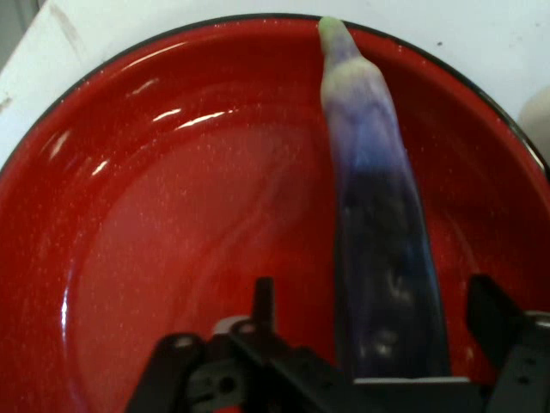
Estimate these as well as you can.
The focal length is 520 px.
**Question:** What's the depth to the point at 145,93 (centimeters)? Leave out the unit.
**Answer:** 22

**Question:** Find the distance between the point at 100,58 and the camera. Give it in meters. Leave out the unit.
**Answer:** 0.25

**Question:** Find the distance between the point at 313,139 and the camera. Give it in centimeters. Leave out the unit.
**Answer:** 23

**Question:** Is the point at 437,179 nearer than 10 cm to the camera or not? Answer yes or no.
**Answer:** no

